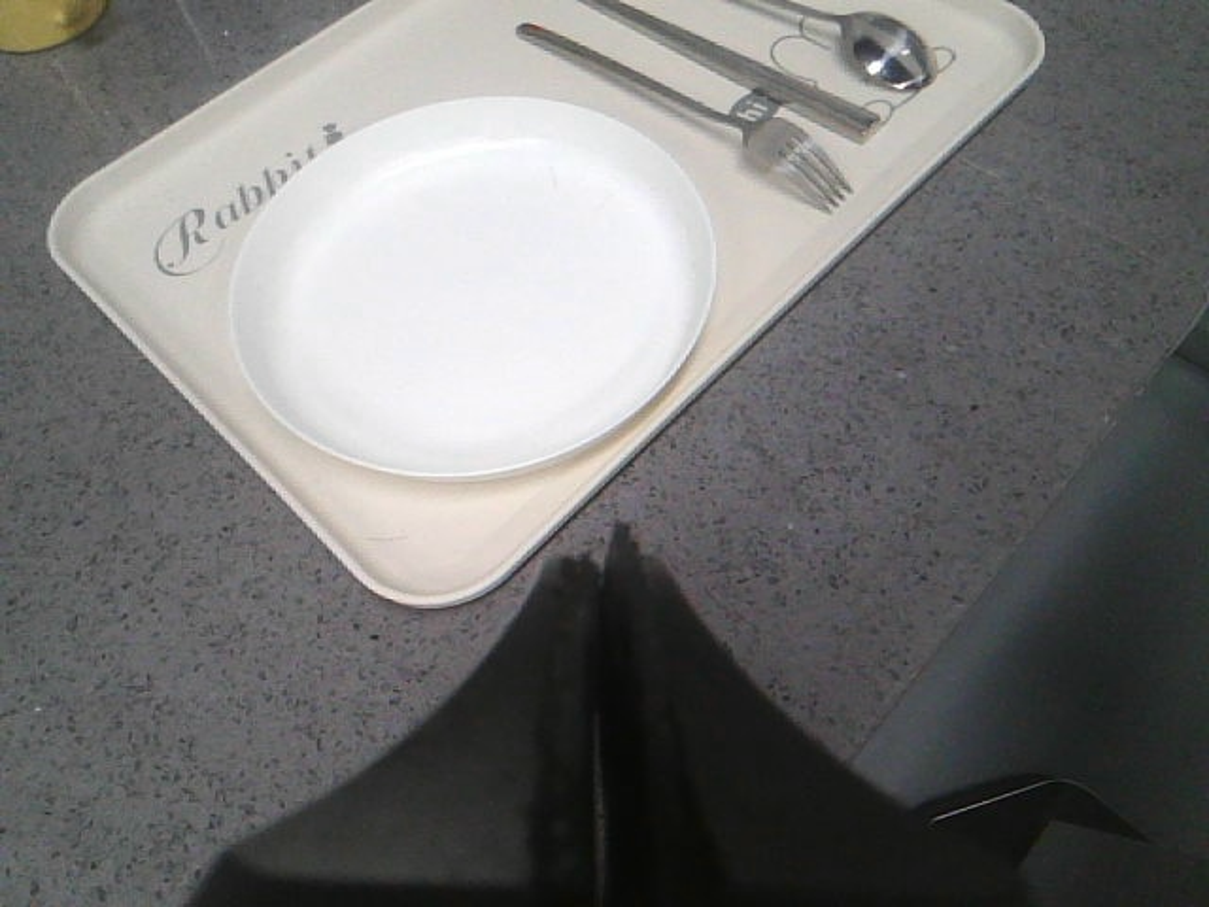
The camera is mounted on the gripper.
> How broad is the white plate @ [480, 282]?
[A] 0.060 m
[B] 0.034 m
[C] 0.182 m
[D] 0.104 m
C
